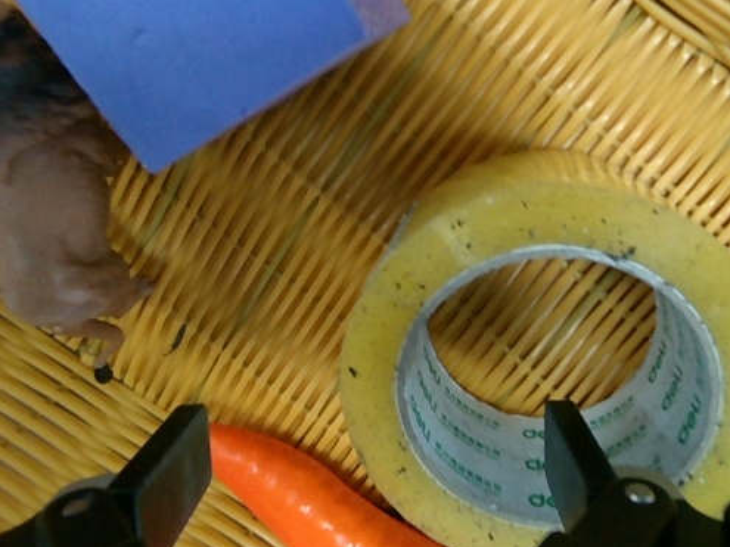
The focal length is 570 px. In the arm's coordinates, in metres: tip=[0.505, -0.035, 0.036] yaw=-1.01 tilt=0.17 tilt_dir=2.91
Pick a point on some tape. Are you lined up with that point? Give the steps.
Tape: at (699, 415)
Spot straight below the gripper: (379, 410)
Error right in the image ~ 0.082 m
Error up in the image ~ 0.012 m
Image right, in the arm's axes = (cos(yaw), sin(yaw)) = (cos(-1.01), sin(-1.01)) = (0.532, -0.847)
Image up, in the arm's axes = (-sin(yaw), cos(yaw)) = (0.847, 0.532)
Move = error right * image right + error up * image up = 0.082 * (0.532, -0.847) + 0.012 * (0.847, 0.532) = (0.054, -0.063) m
Target = tip + move = (0.505, -0.035) + (0.054, -0.063) = (0.559, -0.098) m
Distance to move = sqrt(0.054**2 + (-0.063)**2) = 0.083 m
Lined up (within 0.02 m)? 0.083 >= 0.02, so no
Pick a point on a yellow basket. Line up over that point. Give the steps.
Yellow basket: at (664, 12)
Spot straight below the gripper: (379, 410)
Error right in the image ~ 0.075 m
Error up in the image ~ 0.109 m
Image right, in the arm's axes = (cos(yaw), sin(yaw)) = (cos(-1.01), sin(-1.01)) = (0.532, -0.847)
Image up, in the arm's axes = (-sin(yaw), cos(yaw)) = (0.847, 0.532)
Move = error right * image right + error up * image up = 0.075 * (0.532, -0.847) + 0.109 * (0.847, 0.532) = (0.132, -0.006) m
Target = tip + move = (0.505, -0.035) + (0.132, -0.006) = (0.637, -0.041) m
Distance to move = sqrt(0.132**2 + (-0.006)**2) = 0.132 m
Lined up before the move (within 0.02 m)? 0.132 >= 0.02, so no
